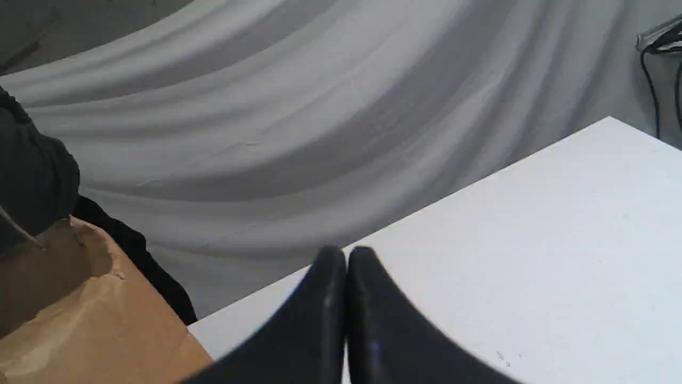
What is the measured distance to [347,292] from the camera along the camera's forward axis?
0.098 metres

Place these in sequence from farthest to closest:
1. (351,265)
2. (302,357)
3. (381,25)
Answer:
(381,25) > (351,265) > (302,357)

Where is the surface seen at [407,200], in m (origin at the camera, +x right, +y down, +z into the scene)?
(0.170, 0.097, 1.338)

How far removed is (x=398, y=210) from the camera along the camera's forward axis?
53.20 inches

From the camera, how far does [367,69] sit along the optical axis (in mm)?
1198

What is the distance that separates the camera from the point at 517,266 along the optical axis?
0.491 metres

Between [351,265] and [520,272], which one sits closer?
[351,265]

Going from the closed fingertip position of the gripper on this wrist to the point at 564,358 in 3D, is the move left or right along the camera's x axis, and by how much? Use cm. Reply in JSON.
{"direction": "right", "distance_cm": 16.6}

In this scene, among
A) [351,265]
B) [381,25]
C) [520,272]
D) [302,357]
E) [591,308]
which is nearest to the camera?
[302,357]

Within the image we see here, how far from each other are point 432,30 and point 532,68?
11.28 inches

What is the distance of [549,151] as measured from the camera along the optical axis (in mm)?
662

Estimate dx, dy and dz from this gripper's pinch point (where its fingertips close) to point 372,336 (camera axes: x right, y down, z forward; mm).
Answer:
(4, -3, -46)

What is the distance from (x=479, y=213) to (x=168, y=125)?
969 mm

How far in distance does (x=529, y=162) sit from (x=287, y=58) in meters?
0.744

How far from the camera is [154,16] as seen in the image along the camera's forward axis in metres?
1.320

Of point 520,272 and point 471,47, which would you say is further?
point 471,47

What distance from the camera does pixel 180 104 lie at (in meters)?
1.295

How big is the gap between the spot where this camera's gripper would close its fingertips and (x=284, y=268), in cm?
136.1

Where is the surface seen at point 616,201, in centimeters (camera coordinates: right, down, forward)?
(27.7, 3.7, 49.9)

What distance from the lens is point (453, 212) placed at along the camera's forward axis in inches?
25.66

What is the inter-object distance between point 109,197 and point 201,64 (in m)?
0.489

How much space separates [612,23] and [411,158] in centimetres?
58.7

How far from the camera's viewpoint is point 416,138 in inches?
49.75

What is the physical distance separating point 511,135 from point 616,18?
36.9 centimetres

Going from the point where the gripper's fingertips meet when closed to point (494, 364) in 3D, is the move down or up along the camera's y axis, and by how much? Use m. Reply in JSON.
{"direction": "down", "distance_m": 0.132}

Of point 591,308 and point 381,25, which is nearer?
point 591,308

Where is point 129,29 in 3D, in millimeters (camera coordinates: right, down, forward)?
(-592, -374, 1338)
